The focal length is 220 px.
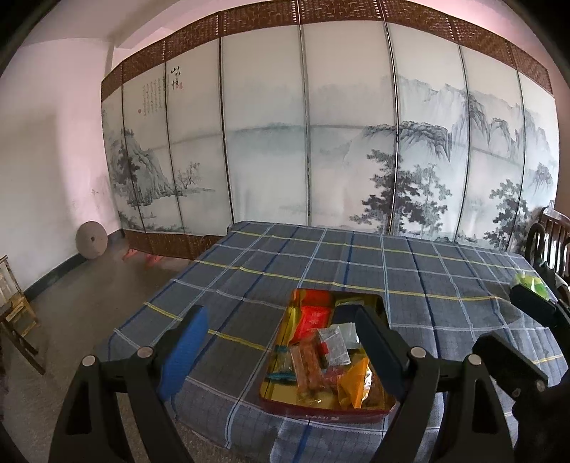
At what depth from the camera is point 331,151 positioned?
3.569ft

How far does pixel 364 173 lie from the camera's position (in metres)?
1.073

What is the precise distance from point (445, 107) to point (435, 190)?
496mm

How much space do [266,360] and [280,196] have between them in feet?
3.565

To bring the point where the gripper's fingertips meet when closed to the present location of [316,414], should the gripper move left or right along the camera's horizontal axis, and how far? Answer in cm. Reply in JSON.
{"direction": "right", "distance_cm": 4.3}

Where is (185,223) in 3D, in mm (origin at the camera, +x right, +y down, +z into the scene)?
(-752, -174, 1589)

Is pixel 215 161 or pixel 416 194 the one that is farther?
pixel 215 161

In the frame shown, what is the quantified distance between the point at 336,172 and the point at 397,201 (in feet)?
1.242

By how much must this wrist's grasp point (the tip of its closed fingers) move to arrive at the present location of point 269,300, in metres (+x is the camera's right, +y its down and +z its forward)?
(-0.026, 0.082, 0.332)

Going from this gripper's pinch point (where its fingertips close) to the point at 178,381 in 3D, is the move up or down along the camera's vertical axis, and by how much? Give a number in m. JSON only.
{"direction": "down", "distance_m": 0.021}

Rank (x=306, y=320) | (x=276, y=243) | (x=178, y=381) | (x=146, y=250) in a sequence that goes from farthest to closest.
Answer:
(x=146, y=250), (x=276, y=243), (x=306, y=320), (x=178, y=381)

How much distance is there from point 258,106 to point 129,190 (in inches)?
54.24

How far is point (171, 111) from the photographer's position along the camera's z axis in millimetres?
1170

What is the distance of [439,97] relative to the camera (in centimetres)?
73.3

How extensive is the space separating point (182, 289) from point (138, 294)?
1348mm

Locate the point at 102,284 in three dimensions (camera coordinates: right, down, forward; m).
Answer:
(-1.706, 0.369, 1.540)

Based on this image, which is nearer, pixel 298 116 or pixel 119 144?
pixel 298 116

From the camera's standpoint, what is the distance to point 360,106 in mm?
912

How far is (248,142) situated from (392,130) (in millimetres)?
814

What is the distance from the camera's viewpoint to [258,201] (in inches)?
52.57

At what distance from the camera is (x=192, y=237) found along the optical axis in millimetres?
1626

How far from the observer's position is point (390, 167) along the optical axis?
1000 millimetres

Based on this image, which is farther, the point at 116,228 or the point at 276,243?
the point at 116,228

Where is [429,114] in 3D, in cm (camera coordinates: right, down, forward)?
(78.4, -69.7, 79.9)

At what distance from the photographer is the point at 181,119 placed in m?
1.186

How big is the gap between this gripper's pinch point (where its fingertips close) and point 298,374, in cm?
19.8

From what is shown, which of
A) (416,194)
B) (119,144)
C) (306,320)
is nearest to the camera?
(306,320)
